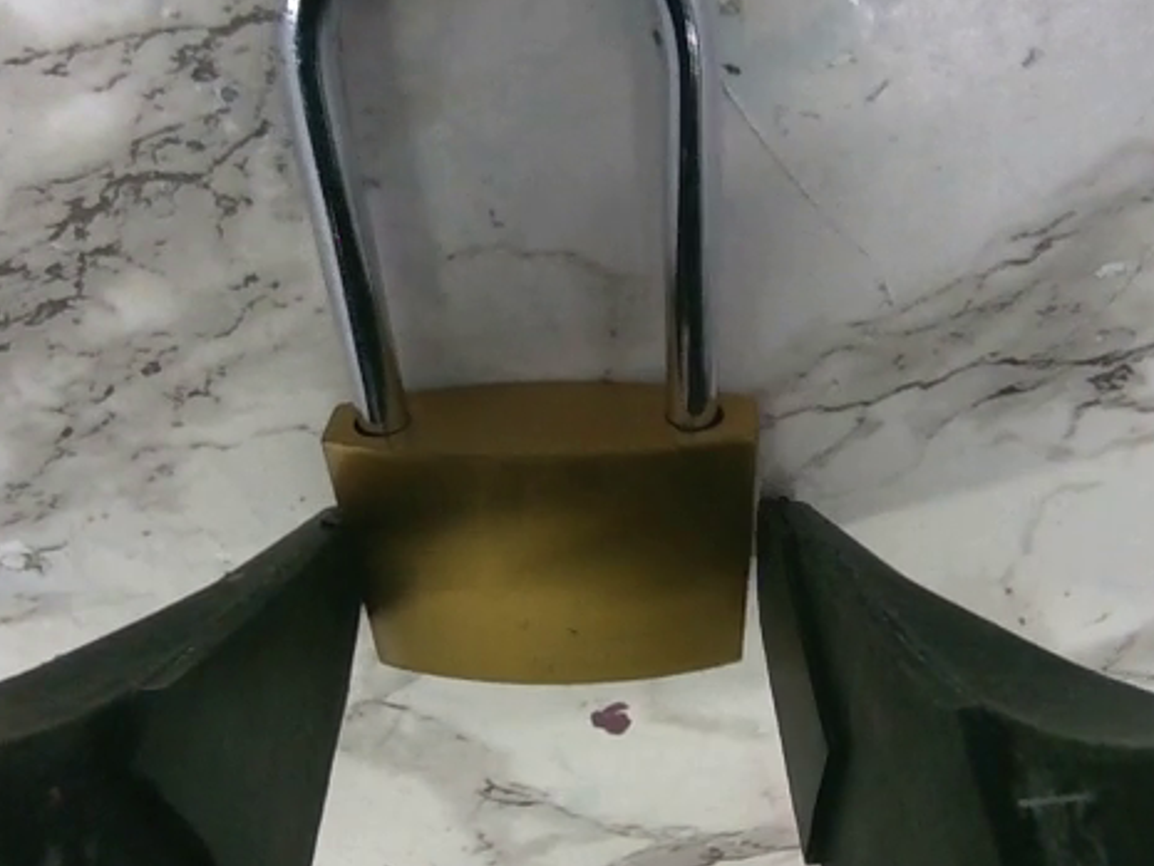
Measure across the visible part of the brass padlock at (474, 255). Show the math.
Real size: about 4.5 cm
Endpoints: (323, 272), (705, 231)
Apparent size = sqrt((705 - 323)^2 + (272 - 231)^2) = 384 px
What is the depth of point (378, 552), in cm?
13.5
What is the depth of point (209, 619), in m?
0.098
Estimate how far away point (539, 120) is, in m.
0.112
